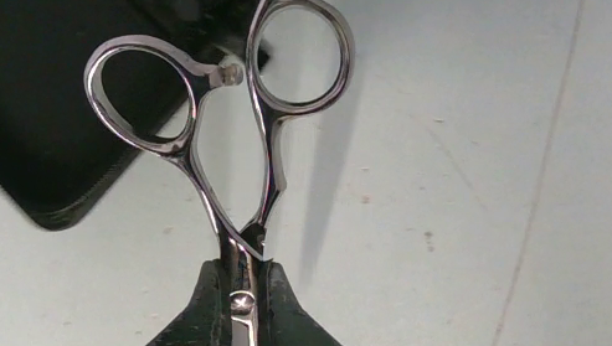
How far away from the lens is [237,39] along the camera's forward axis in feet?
0.627

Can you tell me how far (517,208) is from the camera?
0.594ft

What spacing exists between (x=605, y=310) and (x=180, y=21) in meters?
0.172

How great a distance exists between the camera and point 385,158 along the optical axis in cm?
19.0

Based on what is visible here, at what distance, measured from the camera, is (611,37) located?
0.164m

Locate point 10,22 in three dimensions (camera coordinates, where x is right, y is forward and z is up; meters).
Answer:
(-0.114, 0.198, 0.058)

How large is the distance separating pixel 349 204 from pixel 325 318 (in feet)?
0.159

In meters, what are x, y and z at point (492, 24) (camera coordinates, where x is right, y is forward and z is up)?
(0.056, 0.172, 0.045)

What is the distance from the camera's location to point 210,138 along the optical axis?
209mm

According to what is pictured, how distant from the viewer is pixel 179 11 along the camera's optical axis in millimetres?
186

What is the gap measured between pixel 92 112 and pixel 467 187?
5.40 inches

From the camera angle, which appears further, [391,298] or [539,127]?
[391,298]

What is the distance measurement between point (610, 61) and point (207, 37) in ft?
0.411

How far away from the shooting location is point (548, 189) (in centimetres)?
17.7

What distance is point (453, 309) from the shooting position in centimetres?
19.4

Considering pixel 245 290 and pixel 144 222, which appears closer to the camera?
pixel 245 290

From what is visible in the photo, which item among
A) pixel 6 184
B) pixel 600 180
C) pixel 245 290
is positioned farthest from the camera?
pixel 6 184

